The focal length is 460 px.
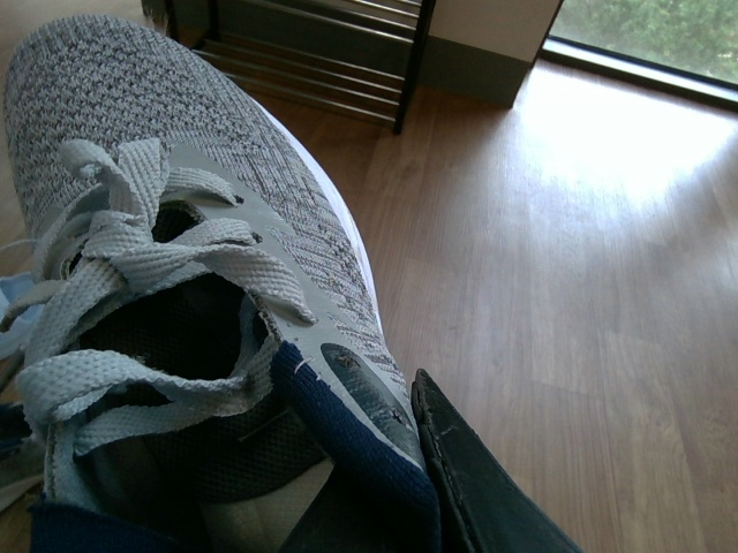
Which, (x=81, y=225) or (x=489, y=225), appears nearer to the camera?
(x=81, y=225)

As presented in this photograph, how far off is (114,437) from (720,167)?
143.6 centimetres

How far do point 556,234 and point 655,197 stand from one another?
0.325 metres

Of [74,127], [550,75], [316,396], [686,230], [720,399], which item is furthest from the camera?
[550,75]

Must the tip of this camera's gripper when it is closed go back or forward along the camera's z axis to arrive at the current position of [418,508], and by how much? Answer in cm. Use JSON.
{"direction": "back", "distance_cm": 4.1}

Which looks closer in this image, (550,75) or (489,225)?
(489,225)

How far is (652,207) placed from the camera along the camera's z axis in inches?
38.82

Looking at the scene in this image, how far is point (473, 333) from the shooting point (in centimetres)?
69.9

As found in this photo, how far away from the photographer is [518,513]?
60 millimetres

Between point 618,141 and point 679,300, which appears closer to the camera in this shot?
point 679,300

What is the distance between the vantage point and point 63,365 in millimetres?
76

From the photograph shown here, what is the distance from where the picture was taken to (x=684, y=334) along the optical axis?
775 millimetres

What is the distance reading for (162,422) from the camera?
89 millimetres

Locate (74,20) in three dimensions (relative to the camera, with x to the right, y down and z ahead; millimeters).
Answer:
(-102, -90, 157)

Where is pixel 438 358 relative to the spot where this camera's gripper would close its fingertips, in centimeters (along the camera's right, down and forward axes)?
(9.2, 8.8, 55.9)

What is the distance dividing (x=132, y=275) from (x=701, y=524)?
74.8 cm

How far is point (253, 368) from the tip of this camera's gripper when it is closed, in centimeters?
3.3

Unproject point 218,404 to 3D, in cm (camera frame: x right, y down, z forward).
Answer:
(-2.9, 2.4, 8.7)

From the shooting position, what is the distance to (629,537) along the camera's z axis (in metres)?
0.554

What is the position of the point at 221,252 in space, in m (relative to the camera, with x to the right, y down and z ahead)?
(-0.028, -0.005, 0.086)

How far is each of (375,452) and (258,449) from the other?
0.200ft

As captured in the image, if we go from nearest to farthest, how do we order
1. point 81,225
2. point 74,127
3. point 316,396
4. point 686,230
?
point 316,396 → point 81,225 → point 74,127 → point 686,230

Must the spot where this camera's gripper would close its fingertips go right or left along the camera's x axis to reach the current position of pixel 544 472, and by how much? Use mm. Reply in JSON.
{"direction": "right", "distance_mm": 217}

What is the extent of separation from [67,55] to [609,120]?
1316mm

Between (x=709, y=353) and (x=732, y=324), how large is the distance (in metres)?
0.103

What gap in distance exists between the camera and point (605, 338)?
29.08 inches

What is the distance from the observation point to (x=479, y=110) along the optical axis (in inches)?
43.43
